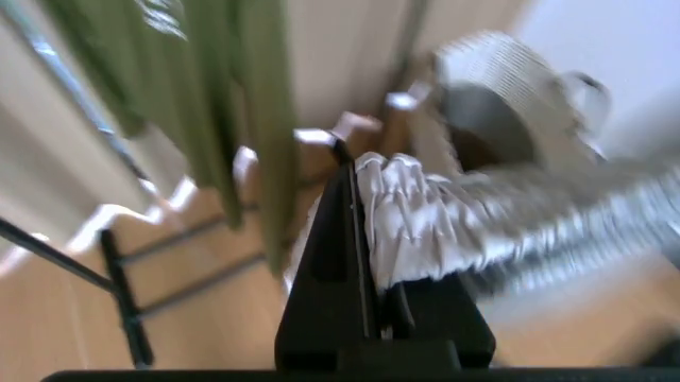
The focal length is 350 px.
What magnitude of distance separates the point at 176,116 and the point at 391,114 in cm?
93.0

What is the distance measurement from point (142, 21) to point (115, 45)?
173mm

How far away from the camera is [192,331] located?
2.960ft

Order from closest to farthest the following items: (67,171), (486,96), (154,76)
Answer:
(154,76) → (67,171) → (486,96)

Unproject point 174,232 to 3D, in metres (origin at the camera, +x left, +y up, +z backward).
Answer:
(0.477, -0.121, -1.028)

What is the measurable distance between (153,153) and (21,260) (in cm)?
51.0

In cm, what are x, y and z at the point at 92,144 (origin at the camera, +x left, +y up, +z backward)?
(51.6, 10.0, -73.5)

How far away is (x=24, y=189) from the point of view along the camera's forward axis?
30.77 inches

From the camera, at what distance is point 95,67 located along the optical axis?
0.59m

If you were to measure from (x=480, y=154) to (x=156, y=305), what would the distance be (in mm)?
1078

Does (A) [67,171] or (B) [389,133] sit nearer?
(A) [67,171]

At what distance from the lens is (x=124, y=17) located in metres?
0.39

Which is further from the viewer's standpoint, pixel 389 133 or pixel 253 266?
pixel 389 133

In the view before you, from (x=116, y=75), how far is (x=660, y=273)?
4.945ft

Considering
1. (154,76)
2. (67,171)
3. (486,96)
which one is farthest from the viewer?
(486,96)

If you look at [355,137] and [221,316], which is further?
[355,137]

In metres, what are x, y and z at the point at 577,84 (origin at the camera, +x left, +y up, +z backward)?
(-0.593, 0.265, -0.850)

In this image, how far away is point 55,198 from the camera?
863 millimetres

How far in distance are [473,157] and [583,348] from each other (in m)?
0.62

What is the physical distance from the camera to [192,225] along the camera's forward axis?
104.4cm

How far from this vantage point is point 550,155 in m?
0.90

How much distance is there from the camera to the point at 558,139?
0.87m

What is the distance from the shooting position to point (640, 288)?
3.357ft
